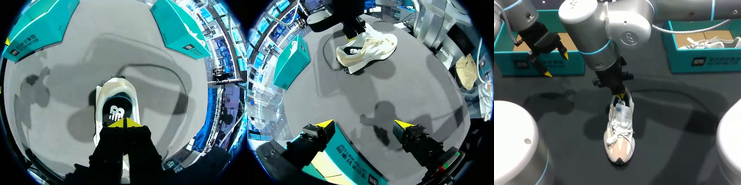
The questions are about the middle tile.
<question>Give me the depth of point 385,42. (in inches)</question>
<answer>11.3 in</answer>
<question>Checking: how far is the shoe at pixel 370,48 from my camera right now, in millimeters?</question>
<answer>261 mm</answer>
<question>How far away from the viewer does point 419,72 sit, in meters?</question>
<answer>0.300 m</answer>
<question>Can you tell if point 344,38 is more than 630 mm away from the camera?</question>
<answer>no</answer>
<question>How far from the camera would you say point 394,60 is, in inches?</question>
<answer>12.9 in</answer>
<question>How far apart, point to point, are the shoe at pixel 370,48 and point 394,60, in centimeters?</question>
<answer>12.6 cm</answer>
